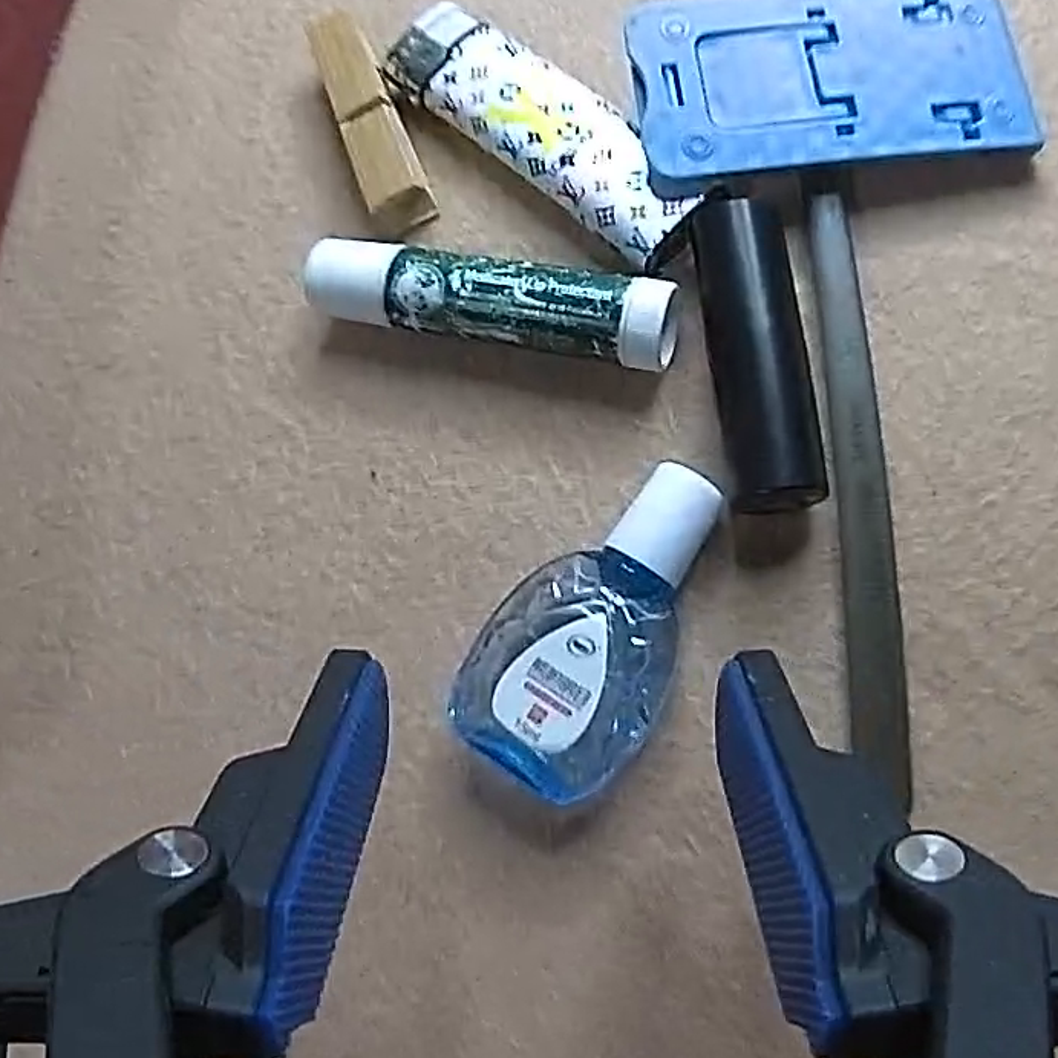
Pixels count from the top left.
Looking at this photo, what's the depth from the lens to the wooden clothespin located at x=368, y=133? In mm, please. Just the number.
185
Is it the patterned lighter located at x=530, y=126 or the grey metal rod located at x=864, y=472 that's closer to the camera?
grey metal rod
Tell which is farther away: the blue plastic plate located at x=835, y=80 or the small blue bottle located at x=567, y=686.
blue plastic plate
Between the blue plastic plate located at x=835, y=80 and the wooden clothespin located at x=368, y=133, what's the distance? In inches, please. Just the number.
3.7
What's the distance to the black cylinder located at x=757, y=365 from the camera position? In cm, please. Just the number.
14.8
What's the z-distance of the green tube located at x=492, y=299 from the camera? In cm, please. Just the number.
16.2
